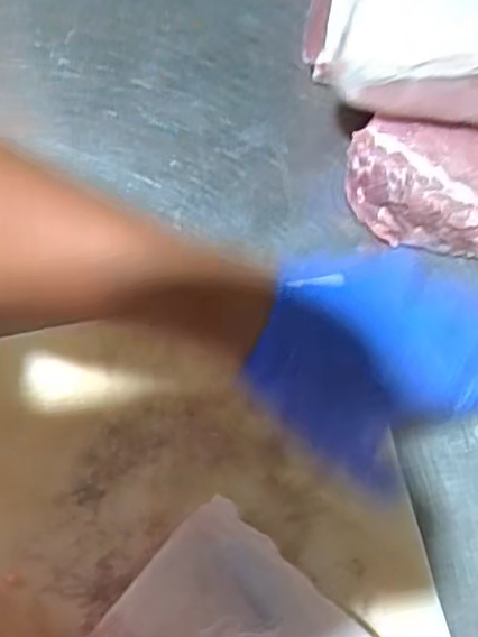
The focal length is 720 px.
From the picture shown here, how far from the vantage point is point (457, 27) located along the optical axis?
552 millimetres

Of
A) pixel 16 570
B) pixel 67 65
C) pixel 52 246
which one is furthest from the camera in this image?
pixel 67 65

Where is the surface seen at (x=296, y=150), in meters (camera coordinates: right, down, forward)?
(0.044, -0.135, 0.618)

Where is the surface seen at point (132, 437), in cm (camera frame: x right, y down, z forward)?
(-7.8, 8.8, 51.2)

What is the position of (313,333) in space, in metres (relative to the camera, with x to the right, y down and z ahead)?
(0.030, 0.007, 0.312)

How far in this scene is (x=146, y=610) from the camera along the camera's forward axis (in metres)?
0.424

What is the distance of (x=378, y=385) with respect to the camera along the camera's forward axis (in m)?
0.335

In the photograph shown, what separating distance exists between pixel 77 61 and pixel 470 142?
33.1 centimetres

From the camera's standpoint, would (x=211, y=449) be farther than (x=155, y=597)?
Yes

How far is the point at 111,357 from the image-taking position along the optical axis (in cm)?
53.0

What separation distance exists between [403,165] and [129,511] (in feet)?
1.088

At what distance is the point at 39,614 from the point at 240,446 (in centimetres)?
18.5

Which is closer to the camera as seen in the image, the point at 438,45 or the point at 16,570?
the point at 16,570

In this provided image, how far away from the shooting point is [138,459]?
1.668ft

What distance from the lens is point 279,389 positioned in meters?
0.314

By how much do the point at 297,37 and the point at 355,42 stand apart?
11.4 cm

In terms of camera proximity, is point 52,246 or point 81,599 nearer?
point 52,246

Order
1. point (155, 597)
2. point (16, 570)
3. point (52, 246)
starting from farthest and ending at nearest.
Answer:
point (16, 570)
point (155, 597)
point (52, 246)

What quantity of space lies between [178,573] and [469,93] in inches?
15.78

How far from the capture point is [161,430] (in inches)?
20.39

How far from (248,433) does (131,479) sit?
91mm

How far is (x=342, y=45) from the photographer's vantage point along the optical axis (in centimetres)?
57.5

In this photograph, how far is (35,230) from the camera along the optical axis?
0.291 metres
